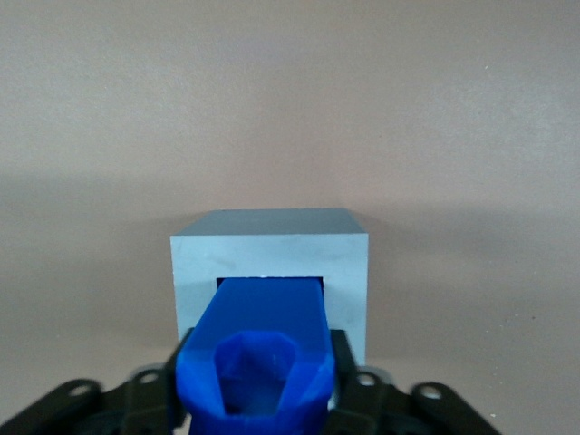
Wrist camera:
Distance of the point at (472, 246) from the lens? About 24.1 centimetres.
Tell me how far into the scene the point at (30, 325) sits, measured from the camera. About 25.1 centimetres.
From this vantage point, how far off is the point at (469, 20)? About 21.6 centimetres.
